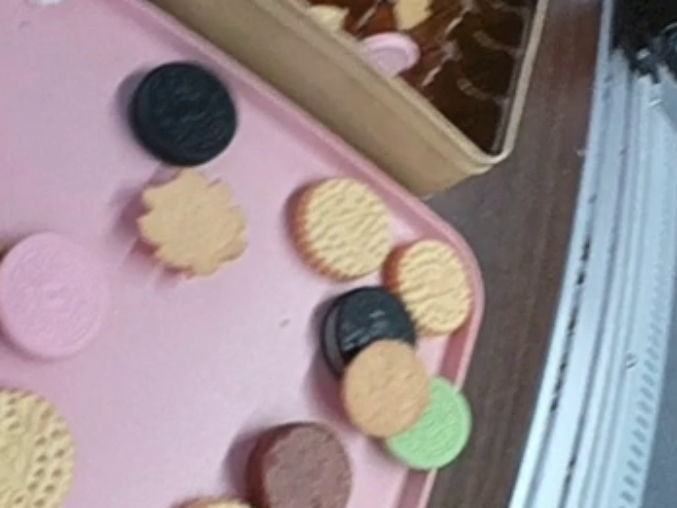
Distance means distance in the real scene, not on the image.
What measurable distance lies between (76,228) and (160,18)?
4.02 inches

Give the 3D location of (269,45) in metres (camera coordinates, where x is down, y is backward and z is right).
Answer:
(-0.091, -0.277, -0.029)

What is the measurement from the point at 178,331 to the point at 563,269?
262mm

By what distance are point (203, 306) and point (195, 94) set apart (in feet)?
0.29

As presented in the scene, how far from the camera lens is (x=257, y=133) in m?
0.29

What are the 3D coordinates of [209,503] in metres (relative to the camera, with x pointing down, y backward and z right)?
(0.091, -0.224, -0.047)

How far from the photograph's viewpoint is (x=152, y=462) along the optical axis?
0.735 feet

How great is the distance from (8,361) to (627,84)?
1.774ft

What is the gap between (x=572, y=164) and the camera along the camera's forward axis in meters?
0.45

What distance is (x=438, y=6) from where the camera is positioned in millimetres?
330

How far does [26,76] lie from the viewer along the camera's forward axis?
0.24m

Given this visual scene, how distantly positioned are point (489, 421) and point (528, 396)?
0.120ft

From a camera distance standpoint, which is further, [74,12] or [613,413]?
[613,413]

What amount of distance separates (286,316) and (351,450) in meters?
0.07

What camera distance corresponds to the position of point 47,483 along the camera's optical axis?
19.3 cm

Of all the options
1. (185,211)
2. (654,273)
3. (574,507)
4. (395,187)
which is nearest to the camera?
(185,211)

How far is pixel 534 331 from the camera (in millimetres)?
371

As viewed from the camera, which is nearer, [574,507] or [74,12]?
[74,12]

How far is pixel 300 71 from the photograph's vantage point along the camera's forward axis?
28.3 centimetres

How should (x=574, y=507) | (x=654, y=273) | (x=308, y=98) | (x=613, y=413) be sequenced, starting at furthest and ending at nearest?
(x=654, y=273)
(x=613, y=413)
(x=574, y=507)
(x=308, y=98)

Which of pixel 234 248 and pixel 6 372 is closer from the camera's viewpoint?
pixel 6 372

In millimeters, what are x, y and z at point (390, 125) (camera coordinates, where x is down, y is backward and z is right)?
(-59, -295, 24)

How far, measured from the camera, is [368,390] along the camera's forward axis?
26.9 cm
